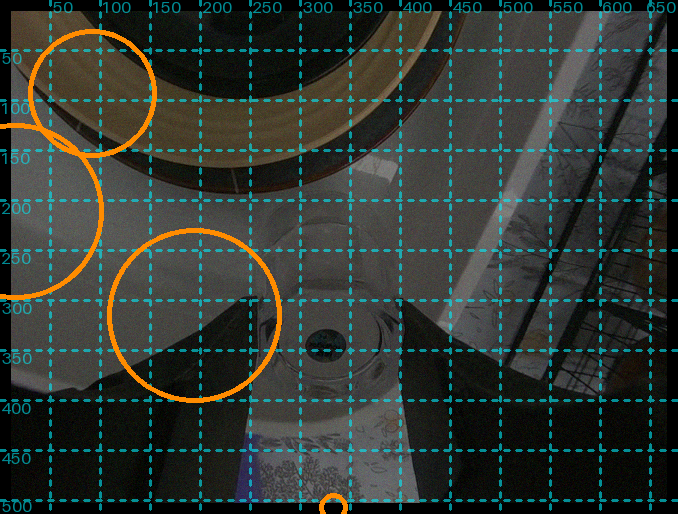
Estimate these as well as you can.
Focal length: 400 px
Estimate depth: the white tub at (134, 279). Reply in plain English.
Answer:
Somewhere near 22.5 cm.
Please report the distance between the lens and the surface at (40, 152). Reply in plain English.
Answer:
20.7 cm.
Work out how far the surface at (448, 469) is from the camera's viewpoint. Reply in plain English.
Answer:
Somewhere near 8.2 cm.
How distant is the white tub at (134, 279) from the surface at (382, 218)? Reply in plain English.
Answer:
About 14.3 cm.
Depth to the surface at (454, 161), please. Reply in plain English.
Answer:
It's 18.7 cm away.
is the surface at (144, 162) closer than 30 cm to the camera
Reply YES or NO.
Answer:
YES
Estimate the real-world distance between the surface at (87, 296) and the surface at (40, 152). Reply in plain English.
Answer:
Roughly 7.9 cm.
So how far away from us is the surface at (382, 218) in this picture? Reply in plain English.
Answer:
Roughly 22.3 cm from the viewpoint.
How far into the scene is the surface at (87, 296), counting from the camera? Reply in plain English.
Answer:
20.5 cm from the camera.
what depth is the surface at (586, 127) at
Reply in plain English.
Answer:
I'd say 22.2 cm.
